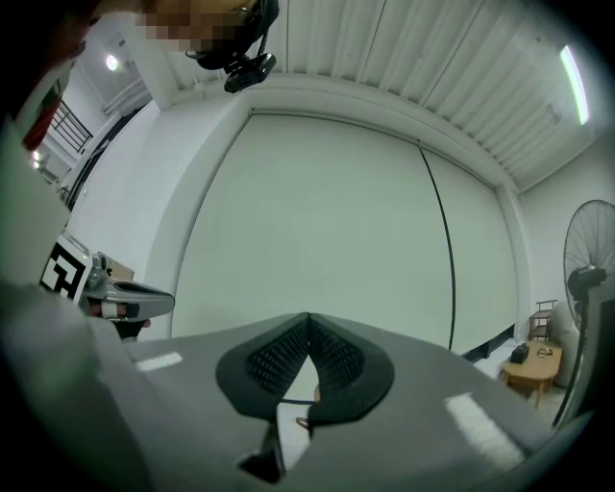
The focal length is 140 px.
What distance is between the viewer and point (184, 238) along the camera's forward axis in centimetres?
68.9

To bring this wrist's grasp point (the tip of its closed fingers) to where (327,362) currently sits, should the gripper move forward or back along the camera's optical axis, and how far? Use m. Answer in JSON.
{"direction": "back", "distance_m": 0.023}

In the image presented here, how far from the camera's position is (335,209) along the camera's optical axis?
0.807 metres

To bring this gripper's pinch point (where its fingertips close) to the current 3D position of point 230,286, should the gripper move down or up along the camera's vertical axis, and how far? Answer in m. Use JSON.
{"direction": "down", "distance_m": 0.154}

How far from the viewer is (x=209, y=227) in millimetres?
731

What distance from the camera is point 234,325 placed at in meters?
0.600

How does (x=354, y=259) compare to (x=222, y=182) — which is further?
(x=222, y=182)

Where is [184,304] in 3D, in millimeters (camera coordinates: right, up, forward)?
(-668, -317, 604)

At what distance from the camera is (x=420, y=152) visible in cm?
110.0

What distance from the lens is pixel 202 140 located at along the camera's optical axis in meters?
0.662

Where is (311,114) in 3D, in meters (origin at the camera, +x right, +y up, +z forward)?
(0.018, 1.211, 1.083)

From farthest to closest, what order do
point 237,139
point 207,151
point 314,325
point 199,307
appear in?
point 237,139 > point 207,151 > point 199,307 > point 314,325

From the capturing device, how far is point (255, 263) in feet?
2.267

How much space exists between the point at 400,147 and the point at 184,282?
1.941 meters

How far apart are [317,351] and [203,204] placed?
1.010 metres

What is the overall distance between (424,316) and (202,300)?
3.996ft

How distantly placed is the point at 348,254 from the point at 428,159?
136.3cm

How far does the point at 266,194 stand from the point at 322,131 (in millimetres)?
781

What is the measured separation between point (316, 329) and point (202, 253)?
2.748ft

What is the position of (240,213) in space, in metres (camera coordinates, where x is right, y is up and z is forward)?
(-0.390, 0.176, 0.764)

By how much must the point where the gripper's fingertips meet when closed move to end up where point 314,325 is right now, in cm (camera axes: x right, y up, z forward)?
(1.0, -0.5, -0.9)

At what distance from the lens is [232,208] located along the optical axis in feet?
2.533

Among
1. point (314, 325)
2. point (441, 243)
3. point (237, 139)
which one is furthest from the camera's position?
point (237, 139)

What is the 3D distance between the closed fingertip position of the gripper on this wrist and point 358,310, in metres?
0.660

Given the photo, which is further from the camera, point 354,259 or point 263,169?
point 263,169

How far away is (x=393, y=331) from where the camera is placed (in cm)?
63.2
